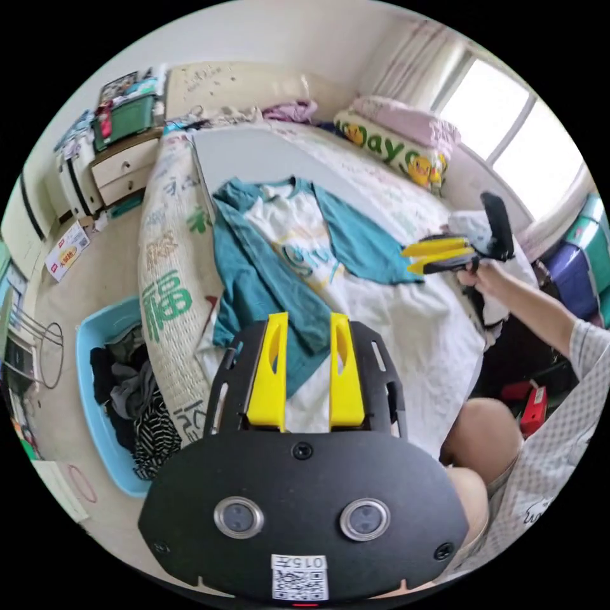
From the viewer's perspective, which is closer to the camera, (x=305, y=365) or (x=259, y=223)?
(x=305, y=365)

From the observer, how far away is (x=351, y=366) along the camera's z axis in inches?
3.19

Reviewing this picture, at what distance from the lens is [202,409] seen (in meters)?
0.187

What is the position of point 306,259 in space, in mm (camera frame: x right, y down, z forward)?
(0, -93, 309)

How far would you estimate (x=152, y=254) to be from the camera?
0.267 m

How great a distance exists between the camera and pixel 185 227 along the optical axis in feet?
0.992

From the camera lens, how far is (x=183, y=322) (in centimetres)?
22.8

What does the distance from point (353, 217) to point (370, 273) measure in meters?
0.181

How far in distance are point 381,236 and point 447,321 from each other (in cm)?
27.2

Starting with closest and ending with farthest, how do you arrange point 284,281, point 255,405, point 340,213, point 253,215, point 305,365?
point 255,405
point 305,365
point 284,281
point 253,215
point 340,213

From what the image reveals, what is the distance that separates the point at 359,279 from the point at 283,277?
0.468 ft

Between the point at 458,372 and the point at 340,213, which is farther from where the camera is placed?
the point at 340,213

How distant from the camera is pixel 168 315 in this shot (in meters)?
0.228

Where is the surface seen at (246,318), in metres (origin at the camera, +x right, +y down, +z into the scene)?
(-0.084, 0.010, 0.242)

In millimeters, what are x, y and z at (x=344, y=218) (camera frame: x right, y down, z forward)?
(91, -228, 395)

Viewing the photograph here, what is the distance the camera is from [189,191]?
35.4cm

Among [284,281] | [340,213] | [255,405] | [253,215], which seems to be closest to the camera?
[255,405]

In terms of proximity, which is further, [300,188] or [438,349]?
[300,188]

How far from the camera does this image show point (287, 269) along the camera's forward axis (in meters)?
0.291

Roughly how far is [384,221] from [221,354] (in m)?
0.545

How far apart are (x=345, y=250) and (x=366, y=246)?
6.4 cm

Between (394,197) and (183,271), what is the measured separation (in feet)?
2.636

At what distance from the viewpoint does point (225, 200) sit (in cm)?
33.8
